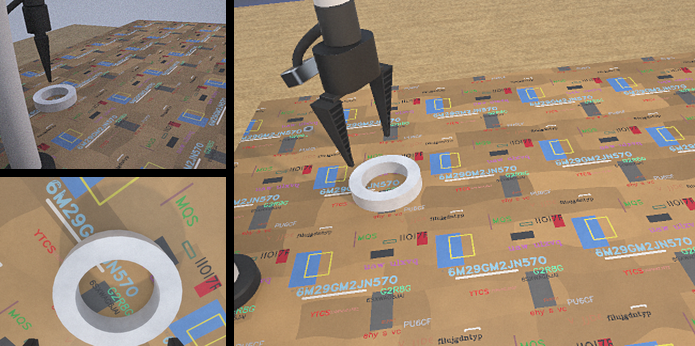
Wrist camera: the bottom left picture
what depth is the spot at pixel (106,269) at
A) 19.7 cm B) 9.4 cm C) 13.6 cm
A)
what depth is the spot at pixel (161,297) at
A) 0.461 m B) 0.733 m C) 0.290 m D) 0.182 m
D)
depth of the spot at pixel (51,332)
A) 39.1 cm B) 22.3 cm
B)
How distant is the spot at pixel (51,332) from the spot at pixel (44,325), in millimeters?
12 mm
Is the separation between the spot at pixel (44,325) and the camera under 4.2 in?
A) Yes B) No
B)
